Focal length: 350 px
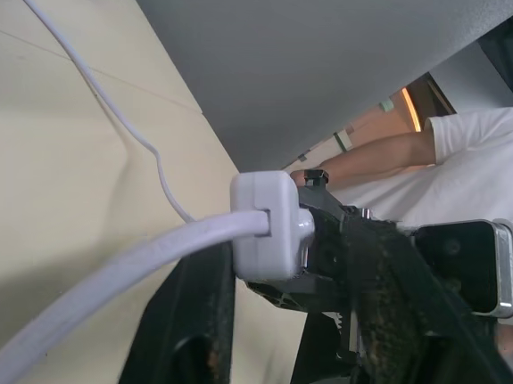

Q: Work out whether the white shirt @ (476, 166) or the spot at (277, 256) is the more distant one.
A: The white shirt @ (476, 166), I'd say.
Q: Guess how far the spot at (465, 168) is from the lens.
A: Its depth is about 75.3 centimeters.
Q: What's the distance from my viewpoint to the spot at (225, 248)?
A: I'd estimate 8.0 centimeters.
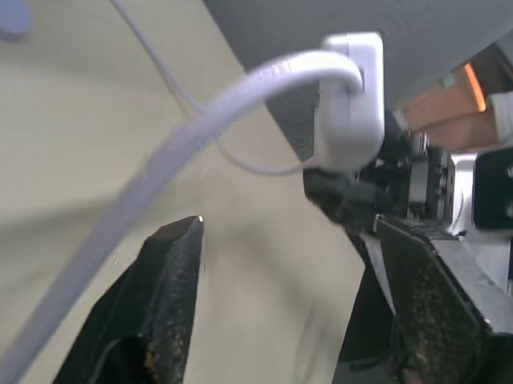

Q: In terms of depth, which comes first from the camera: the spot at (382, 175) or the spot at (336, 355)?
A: The spot at (382, 175), it seems.
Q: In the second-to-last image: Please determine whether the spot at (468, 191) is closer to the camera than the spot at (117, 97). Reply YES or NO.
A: NO.
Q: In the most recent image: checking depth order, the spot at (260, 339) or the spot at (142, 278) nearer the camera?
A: Pretty sure it's the spot at (142, 278).
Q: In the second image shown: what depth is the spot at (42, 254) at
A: 16.2 centimeters from the camera.
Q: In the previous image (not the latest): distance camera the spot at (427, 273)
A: Roughly 7.3 centimeters.
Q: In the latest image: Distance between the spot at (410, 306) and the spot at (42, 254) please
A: Around 15.8 centimeters, point to point.
